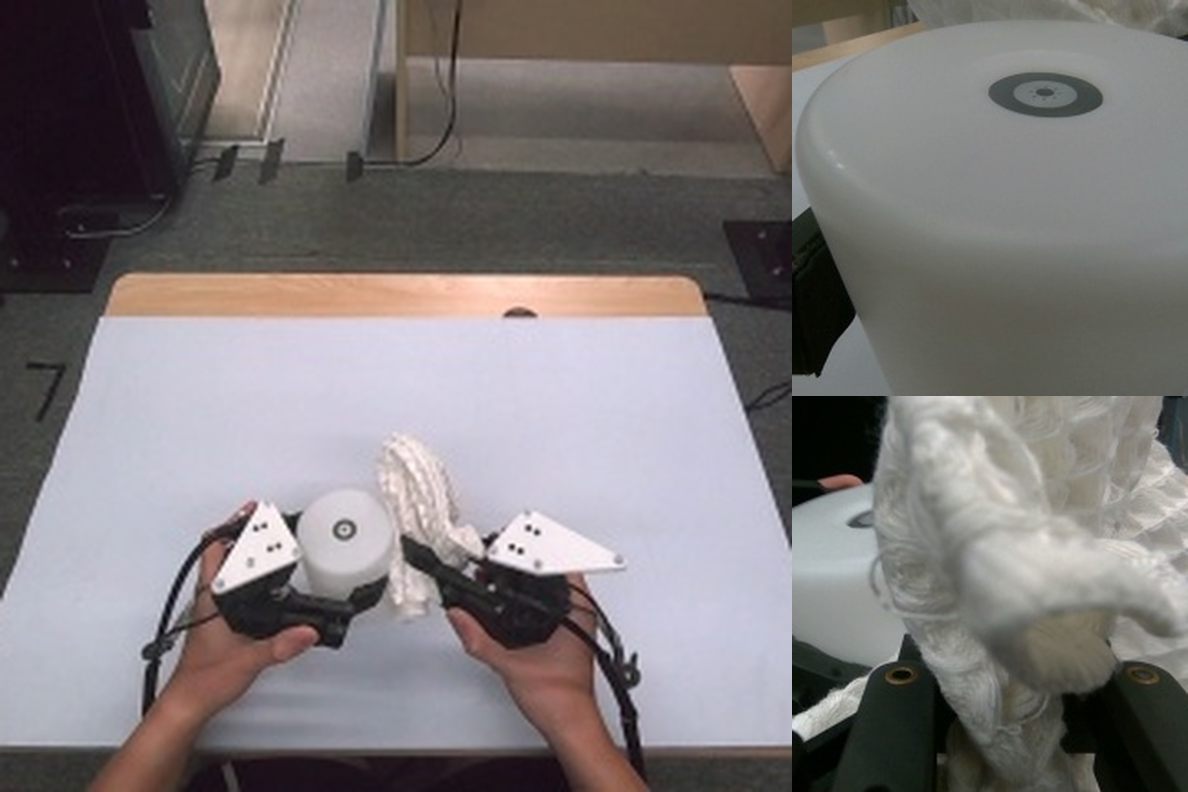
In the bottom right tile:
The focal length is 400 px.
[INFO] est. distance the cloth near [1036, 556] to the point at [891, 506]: 23 millimetres
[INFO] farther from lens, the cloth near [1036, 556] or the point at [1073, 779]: the point at [1073, 779]
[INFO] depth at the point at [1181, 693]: 71 millimetres
